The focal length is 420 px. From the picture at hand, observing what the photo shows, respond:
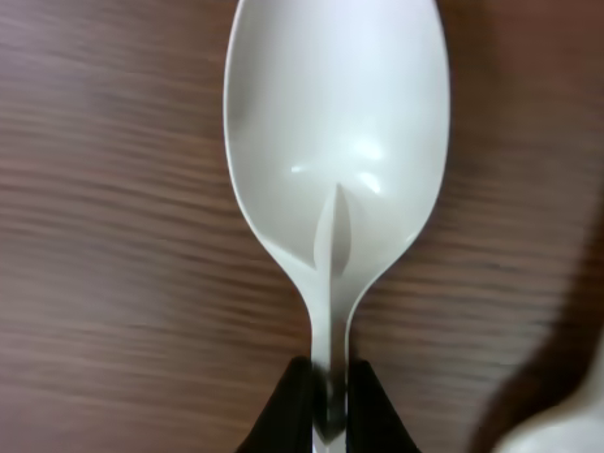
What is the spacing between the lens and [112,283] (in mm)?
101

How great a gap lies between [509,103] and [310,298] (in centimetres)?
5.6

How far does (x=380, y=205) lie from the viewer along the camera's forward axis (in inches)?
3.34

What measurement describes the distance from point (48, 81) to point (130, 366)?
6.8 cm

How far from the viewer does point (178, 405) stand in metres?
0.111

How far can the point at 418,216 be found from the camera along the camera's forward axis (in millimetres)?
85

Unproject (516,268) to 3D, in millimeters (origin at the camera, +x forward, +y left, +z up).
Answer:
(89, -47, -9)

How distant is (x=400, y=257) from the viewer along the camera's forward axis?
88 mm

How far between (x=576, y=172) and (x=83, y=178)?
0.103m

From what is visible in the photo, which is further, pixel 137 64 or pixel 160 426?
pixel 160 426

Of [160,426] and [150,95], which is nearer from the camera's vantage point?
[150,95]

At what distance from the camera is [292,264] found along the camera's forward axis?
0.290 feet

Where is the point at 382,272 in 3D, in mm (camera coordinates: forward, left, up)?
(88, -17, -10)

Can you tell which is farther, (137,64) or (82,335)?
(82,335)

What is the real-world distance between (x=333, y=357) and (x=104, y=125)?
6.9 centimetres

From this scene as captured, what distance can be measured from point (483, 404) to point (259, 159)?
0.080 metres

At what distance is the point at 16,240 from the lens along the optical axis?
100 mm

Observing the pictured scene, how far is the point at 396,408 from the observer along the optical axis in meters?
0.104

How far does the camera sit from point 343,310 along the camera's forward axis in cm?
9.0

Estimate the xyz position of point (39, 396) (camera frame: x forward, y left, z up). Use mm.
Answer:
(115, 68, -45)

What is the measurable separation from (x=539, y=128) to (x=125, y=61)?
8.2 centimetres
